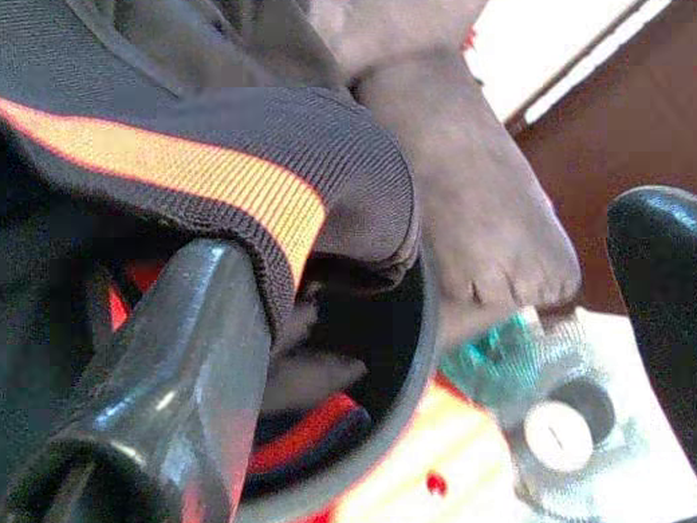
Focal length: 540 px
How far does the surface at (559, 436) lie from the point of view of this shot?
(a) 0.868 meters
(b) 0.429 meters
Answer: a
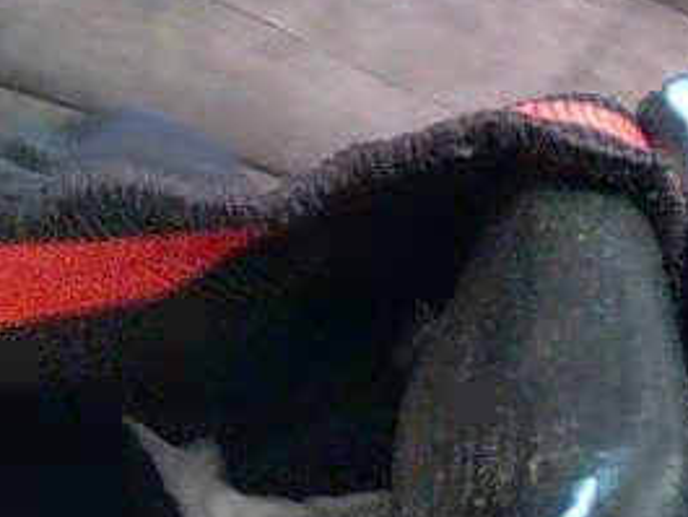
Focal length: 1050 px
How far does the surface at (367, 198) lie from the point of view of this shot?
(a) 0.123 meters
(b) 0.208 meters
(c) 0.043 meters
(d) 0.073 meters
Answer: d
